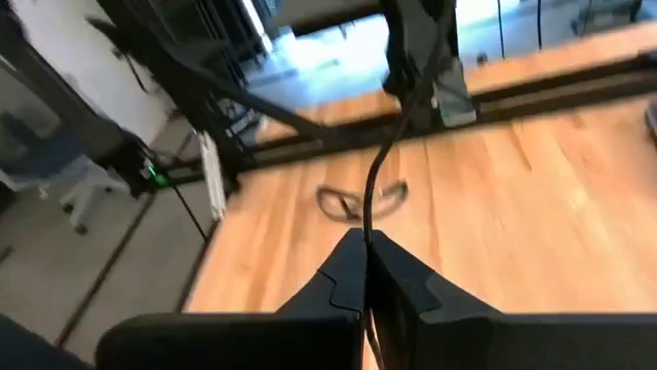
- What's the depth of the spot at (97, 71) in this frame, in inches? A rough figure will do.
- 92 in or so.
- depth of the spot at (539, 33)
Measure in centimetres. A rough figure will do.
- The camera is 202 cm from the spot at (539, 33).
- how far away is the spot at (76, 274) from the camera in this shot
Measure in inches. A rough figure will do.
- It's roughly 72 in from the lens.
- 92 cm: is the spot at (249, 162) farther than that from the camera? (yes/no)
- No.
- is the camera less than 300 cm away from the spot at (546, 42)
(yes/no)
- Yes.
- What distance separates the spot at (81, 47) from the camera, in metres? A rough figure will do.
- Close to 2.23 m.
